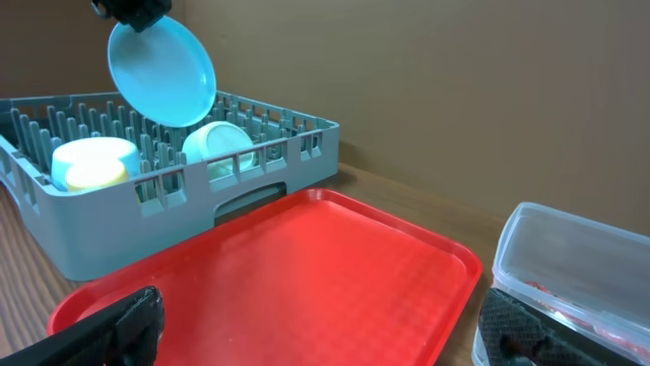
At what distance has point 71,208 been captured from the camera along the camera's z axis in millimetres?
320

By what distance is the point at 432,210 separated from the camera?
572 millimetres

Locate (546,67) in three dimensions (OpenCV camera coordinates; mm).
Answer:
(332, -168, 481)

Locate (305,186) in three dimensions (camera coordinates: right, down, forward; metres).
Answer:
(-0.031, 0.009, 0.609)

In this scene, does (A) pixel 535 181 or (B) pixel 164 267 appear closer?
(B) pixel 164 267

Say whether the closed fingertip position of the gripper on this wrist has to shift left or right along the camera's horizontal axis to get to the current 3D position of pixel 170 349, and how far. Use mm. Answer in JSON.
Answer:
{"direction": "left", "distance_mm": 131}

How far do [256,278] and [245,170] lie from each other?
0.178m

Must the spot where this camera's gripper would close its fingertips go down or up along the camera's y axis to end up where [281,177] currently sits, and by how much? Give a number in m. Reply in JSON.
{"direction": "up", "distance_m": 0.042}

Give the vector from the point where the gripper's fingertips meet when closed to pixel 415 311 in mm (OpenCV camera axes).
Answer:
(100, 103, 254)

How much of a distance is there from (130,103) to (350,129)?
0.414 meters

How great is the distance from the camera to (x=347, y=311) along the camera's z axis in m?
0.341

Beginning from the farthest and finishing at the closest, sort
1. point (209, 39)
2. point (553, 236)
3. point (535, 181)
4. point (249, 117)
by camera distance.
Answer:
point (209, 39) → point (249, 117) → point (535, 181) → point (553, 236)

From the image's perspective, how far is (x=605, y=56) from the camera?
0.439m

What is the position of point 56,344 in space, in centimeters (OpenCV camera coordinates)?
(-5.0, 3.0, 6.1)

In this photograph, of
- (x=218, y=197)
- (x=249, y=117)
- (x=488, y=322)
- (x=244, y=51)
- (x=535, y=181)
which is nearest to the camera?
(x=488, y=322)

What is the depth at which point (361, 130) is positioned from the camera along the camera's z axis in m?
0.698

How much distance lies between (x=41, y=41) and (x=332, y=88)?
0.672 m

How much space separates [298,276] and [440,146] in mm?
375

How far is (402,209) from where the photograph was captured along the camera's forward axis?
56.6cm

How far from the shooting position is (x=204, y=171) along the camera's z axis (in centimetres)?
42.8

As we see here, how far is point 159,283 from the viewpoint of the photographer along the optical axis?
1.158 feet

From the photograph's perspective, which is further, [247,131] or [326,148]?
[247,131]

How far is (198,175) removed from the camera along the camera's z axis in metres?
0.423

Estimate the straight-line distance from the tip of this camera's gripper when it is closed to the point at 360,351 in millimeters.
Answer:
239

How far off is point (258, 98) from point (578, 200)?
2.316ft

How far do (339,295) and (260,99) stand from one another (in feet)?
2.046

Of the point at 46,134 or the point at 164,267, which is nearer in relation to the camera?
the point at 164,267
